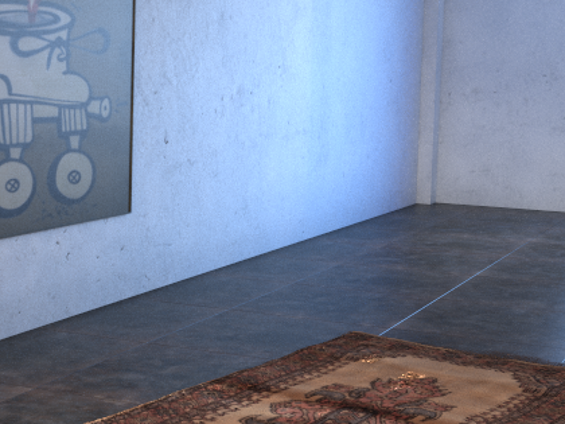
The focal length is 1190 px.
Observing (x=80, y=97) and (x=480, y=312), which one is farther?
(x=480, y=312)

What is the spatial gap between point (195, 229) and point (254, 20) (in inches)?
74.2

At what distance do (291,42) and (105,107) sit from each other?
3193mm

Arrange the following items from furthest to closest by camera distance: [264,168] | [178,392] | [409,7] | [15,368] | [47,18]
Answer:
[409,7] → [264,168] → [47,18] → [15,368] → [178,392]

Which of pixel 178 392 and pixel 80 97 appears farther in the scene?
pixel 80 97

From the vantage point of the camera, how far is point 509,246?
11065 millimetres

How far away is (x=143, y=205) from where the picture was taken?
8186 millimetres

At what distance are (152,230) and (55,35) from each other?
183cm

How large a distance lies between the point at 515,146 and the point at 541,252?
12.0ft

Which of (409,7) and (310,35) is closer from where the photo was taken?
(310,35)

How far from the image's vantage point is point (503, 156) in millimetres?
14289

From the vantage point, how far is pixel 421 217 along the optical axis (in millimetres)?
13114

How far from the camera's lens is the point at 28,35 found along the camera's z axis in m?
6.75

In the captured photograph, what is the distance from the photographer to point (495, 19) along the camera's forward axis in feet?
46.5

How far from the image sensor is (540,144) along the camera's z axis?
1411cm

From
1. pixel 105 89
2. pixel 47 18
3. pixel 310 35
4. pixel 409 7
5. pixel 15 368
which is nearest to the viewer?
pixel 15 368

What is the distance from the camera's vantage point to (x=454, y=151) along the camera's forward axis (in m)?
14.5

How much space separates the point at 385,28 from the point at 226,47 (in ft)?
13.3

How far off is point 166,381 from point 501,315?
2788 mm

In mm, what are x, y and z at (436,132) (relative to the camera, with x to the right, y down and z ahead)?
(1868, -967, 14465)

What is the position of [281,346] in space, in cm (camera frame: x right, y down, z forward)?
(0, 76, 682)

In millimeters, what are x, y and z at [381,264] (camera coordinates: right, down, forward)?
(812, 428, 9832)

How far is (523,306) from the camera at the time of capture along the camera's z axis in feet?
27.1
